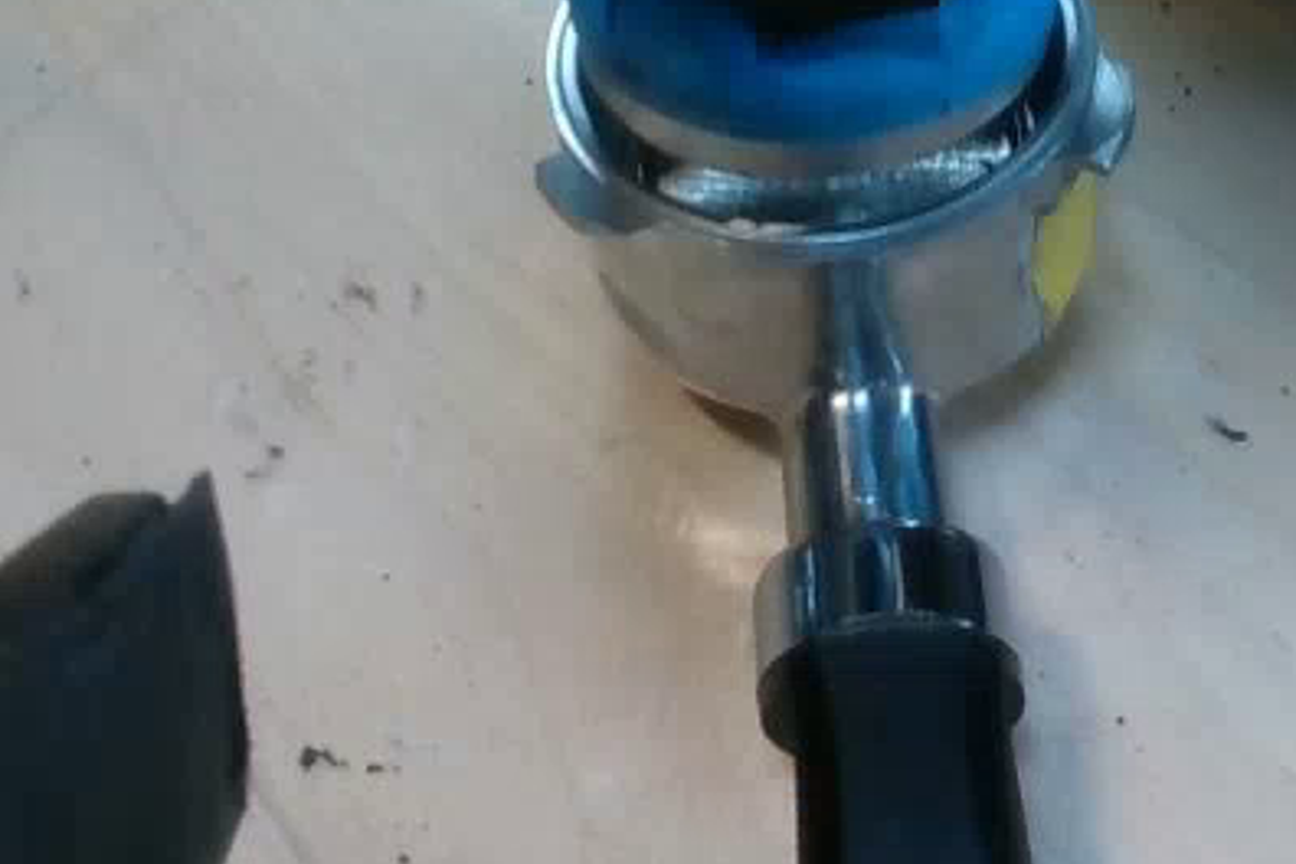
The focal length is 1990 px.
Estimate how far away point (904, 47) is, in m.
0.192
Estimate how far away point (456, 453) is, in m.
0.231
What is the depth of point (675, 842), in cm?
20.3
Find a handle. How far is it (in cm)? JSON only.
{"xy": [895, 715], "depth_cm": 18.3}
